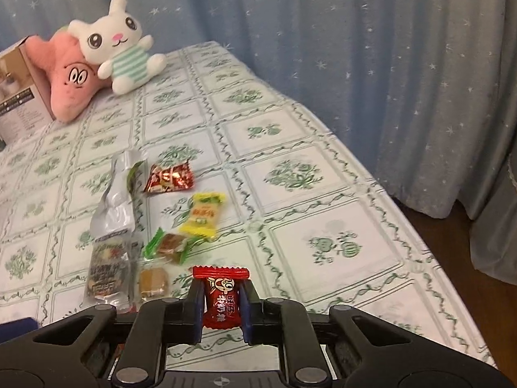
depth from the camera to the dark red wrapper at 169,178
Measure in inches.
about 11.8 in
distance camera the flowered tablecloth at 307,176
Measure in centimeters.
about 27.6 cm
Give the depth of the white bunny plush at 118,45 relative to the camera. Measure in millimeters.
about 457 mm
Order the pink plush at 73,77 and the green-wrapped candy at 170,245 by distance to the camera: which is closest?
the green-wrapped candy
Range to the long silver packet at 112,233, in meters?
about 0.256 m
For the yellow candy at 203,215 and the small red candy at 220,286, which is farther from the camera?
the yellow candy
